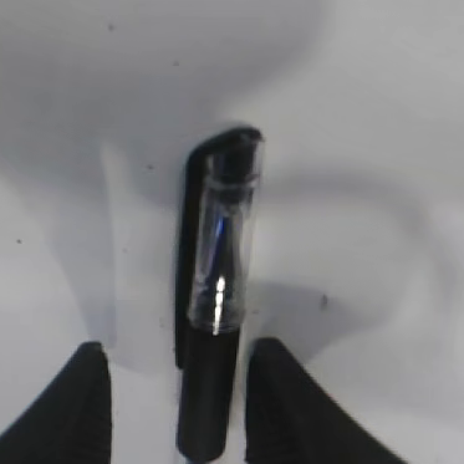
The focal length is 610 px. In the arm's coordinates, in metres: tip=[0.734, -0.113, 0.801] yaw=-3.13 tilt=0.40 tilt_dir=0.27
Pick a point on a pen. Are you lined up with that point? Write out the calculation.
Pen: pixel (217, 279)
Spot straight below the gripper: (175, 357)
Error right in the image ≈ 0.009 m
Error up in the image ≈ 0.024 m
Image right, in the arm's axes = (cos(yaw), sin(yaw)) = (cos(-3.13), sin(-3.13)) = (-1.000, -0.012)
Image up, in the arm's axes = (-sin(yaw), cos(yaw)) = (0.012, -1.000)
Move = error right × image right + error up × image up = 0.009 × (-1.000, -0.012) + 0.024 × (0.012, -1.000) = (-0.009, -0.024) m
Target = tip + move = (0.734, -0.113) + (-0.009, -0.024) = (0.725, -0.137) m
Length of the move = √((-0.009)² + (-0.024)²) = 0.026 m
Lined up (within 0.02 m)? 0.026 ≥ 0.02, so no
